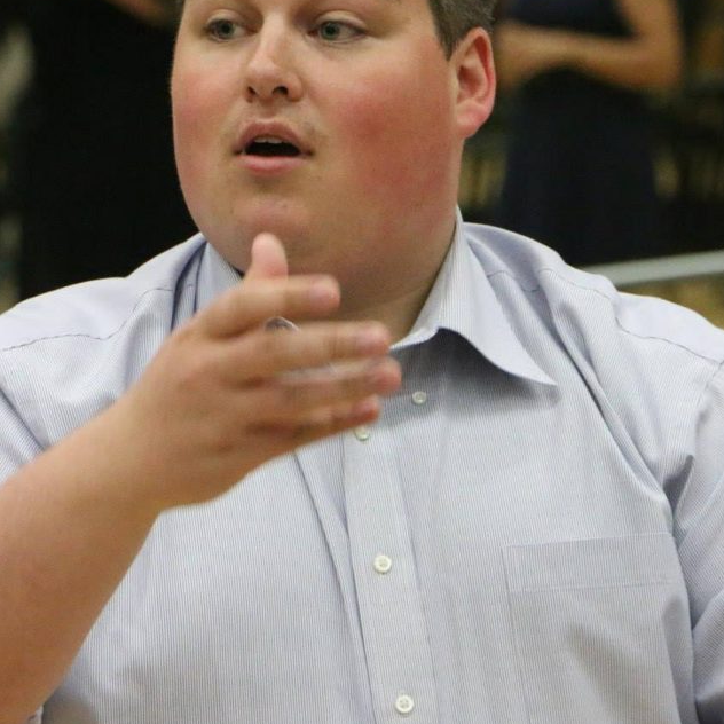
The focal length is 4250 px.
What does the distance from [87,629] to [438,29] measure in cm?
73

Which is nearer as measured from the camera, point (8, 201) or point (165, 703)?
point (165, 703)

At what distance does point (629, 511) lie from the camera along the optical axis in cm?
302

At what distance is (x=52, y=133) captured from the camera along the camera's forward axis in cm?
831

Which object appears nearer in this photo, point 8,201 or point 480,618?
point 480,618

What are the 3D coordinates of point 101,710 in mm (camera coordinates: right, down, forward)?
(-169, 226, 2751)

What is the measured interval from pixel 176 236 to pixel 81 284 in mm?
5115

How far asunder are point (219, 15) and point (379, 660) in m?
0.47

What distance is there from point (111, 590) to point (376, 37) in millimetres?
639

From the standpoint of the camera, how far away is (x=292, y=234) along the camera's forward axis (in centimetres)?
289

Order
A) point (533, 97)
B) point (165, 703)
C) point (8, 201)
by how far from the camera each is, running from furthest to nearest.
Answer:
point (8, 201) → point (533, 97) → point (165, 703)

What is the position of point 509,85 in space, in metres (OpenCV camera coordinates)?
(0.33, -0.61, 9.46)

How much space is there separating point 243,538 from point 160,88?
5.27m

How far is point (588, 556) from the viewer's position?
9.69ft

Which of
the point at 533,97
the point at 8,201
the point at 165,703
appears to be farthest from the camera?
the point at 8,201

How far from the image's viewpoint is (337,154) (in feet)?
9.49

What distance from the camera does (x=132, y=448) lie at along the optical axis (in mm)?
2369

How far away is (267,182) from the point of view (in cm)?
287

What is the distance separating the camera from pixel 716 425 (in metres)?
3.12

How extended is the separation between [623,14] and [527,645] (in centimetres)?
648

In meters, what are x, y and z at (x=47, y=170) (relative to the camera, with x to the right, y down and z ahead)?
(-0.62, -0.38, 8.37)

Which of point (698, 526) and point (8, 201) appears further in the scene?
point (8, 201)

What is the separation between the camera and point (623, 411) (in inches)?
123
